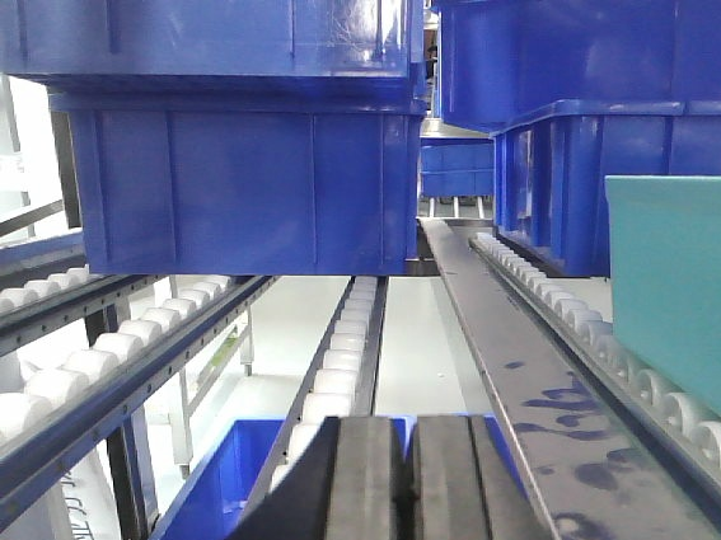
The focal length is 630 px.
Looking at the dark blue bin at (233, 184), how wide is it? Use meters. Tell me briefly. The dark blue bin at (233, 184): about 0.165 m.
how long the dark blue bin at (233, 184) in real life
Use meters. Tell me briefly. Probably 0.312 m.
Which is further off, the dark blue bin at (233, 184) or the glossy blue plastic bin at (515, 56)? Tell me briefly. The glossy blue plastic bin sits farther back.
